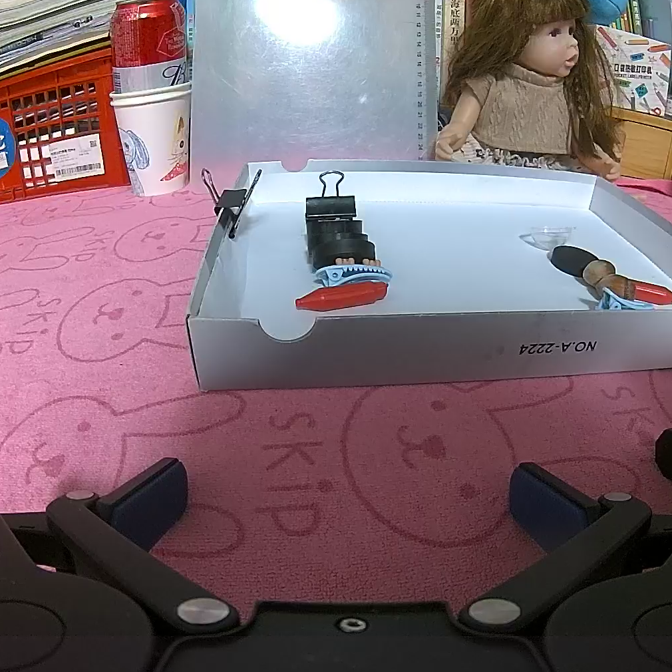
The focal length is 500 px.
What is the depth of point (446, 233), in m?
0.322
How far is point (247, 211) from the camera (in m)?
0.342
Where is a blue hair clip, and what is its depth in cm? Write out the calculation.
Position in the image: (334, 275)
Opposite edges: (314, 277), (389, 272)
Size in pixels = sqrt((389 - 314)^2 + (277 - 272)^2) = 75 px
Actual size ≈ 3.8 cm
Distance = focal length * actual size / size in pixels = 500 * 3.8 / 75 = 25.3 cm
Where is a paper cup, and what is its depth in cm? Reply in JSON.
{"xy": [153, 118], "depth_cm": 36.3}
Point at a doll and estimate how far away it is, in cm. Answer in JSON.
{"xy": [529, 79], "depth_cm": 38.1}
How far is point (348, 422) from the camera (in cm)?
18.1
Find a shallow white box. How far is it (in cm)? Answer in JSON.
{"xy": [474, 283], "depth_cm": 26.8}
